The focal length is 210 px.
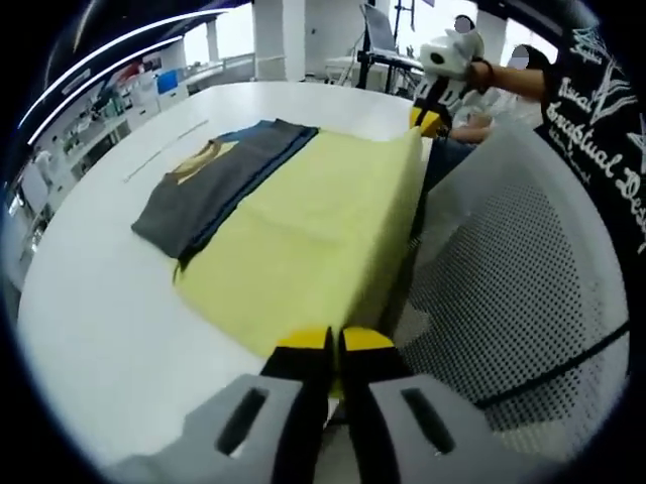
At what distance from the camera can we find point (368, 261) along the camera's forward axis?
0.458ft

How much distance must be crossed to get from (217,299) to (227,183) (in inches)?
6.74

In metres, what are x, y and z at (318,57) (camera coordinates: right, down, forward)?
(-0.320, -4.167, 3.635)

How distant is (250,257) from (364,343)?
0.150m

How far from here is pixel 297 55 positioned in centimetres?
318.8

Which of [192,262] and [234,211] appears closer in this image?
[192,262]

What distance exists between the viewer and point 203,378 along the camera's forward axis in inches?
4.95

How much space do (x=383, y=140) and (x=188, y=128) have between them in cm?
52.5

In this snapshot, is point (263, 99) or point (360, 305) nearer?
point (360, 305)

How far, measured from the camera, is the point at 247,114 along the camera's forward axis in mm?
459

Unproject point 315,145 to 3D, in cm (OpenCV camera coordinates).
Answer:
(-2.8, -15.5, 33.7)

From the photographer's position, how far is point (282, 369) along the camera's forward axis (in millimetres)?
70

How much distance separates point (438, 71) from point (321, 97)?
16.02 inches

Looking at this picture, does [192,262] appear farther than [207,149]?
No

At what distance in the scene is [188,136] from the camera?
40.4 centimetres

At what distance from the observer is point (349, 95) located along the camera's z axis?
0.564m

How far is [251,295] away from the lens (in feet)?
0.583

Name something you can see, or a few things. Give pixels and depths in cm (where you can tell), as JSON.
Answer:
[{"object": "white table", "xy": [91, 303]}, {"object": "yellow template sheet", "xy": [313, 237], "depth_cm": 21.9}, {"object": "black printed shirt", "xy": [601, 131]}, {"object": "folded dark grey garment", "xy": [217, 187], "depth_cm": 26.3}]
